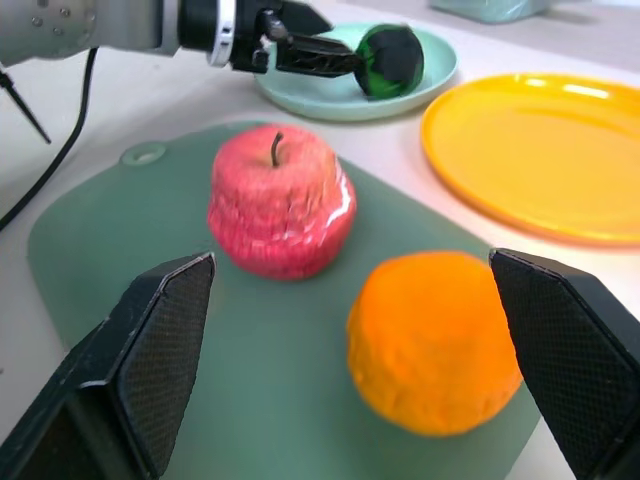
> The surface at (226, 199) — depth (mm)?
182 millimeters.
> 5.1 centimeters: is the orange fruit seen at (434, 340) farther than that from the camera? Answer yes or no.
Yes.
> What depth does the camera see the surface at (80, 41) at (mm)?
244 millimeters.
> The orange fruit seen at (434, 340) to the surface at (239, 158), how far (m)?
0.12 meters.
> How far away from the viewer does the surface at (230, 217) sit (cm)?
18 centimeters.
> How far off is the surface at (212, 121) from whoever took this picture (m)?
0.35 meters.
